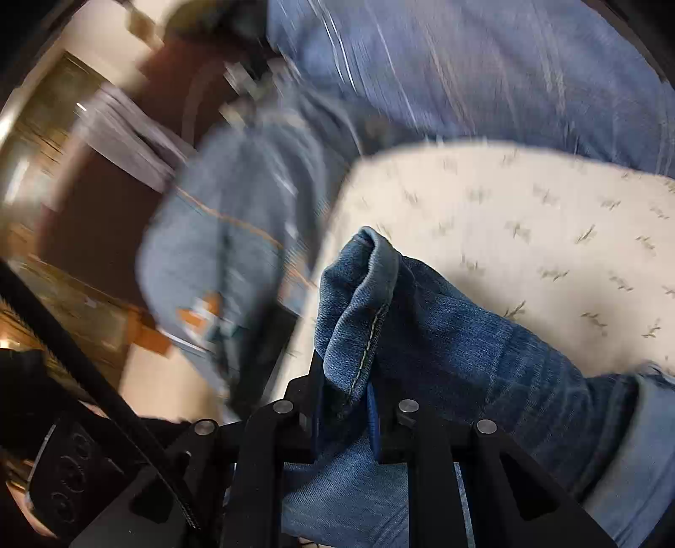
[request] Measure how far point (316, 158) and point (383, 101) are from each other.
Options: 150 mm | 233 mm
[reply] 150 mm
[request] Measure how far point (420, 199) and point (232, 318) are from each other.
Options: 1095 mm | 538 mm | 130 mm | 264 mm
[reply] 264 mm
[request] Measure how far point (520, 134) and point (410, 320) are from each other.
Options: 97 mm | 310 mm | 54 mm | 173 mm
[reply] 310 mm
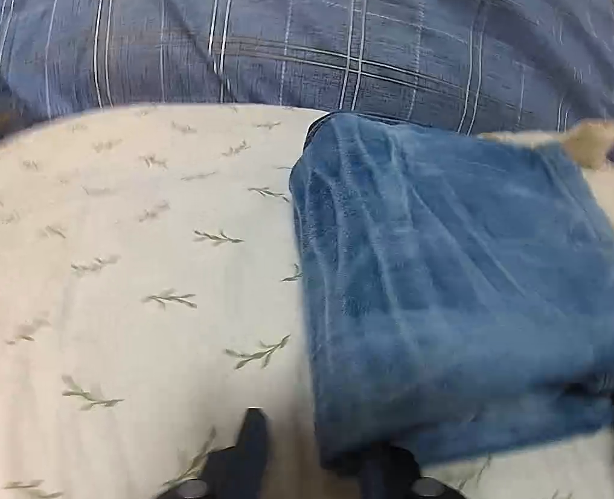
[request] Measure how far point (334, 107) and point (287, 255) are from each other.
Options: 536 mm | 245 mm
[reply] 245 mm
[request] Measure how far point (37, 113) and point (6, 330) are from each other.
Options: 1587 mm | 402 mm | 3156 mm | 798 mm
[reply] 402 mm
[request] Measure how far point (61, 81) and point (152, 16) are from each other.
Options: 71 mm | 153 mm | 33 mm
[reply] 153 mm
